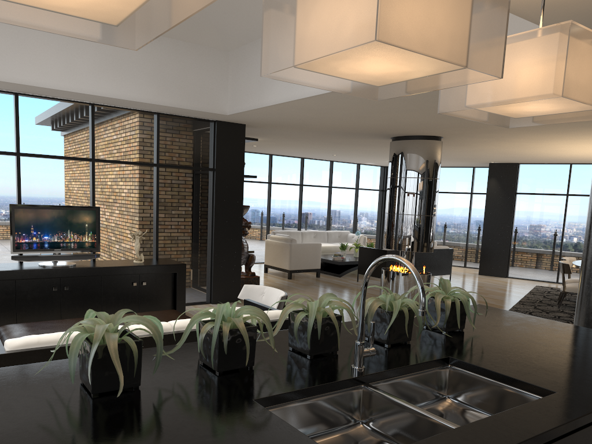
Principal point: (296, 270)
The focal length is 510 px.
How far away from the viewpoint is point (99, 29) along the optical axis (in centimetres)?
139

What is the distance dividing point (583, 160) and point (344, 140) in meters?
5.37

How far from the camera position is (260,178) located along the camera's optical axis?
41.6ft

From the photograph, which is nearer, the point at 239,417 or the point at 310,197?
the point at 239,417

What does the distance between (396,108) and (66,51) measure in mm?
3764

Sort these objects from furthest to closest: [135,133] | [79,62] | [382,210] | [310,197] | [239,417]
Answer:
[382,210]
[310,197]
[135,133]
[79,62]
[239,417]

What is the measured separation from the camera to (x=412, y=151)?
8.12 metres

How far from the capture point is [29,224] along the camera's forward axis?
586 centimetres

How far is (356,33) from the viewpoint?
131 centimetres

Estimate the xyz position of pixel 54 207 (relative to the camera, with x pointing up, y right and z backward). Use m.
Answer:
(0.75, -2.83, -5.99)

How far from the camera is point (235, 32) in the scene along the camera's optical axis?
6.19 metres

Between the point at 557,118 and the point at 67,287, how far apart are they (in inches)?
212

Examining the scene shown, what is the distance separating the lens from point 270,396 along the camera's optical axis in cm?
150

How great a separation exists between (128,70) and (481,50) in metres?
5.55

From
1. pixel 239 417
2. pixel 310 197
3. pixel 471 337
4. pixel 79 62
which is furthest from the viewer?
pixel 310 197

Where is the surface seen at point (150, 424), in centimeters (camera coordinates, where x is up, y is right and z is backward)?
(-39, -37, -128)

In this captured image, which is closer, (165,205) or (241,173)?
(165,205)

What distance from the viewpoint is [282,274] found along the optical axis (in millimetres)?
11262

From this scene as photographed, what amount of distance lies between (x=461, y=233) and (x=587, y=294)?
432 inches

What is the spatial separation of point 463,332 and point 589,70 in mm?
1177

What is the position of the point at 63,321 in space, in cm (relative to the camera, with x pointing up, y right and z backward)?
(-45, -207, -454)

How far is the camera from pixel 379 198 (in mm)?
15141

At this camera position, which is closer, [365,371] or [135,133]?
[365,371]
